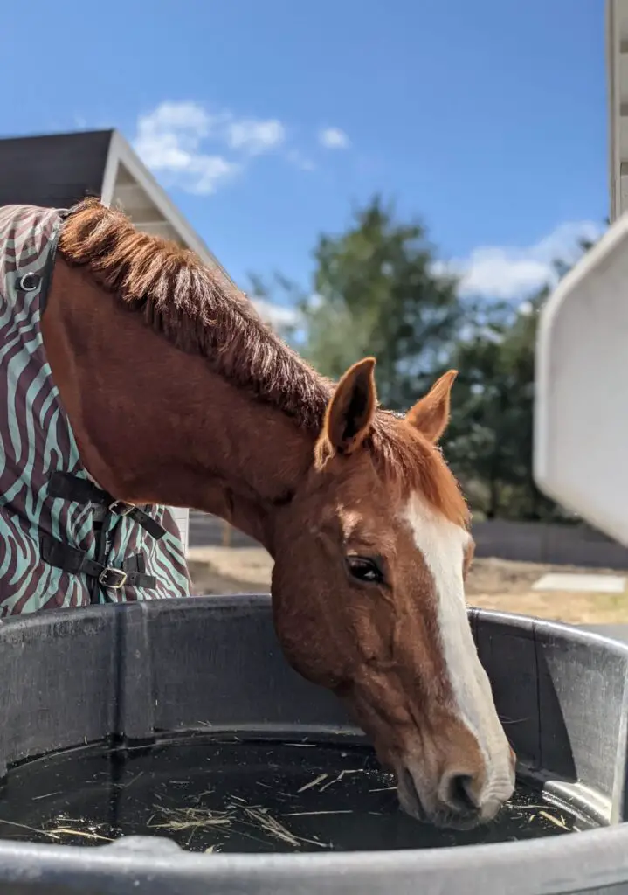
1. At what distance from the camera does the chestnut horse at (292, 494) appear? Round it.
8 ft
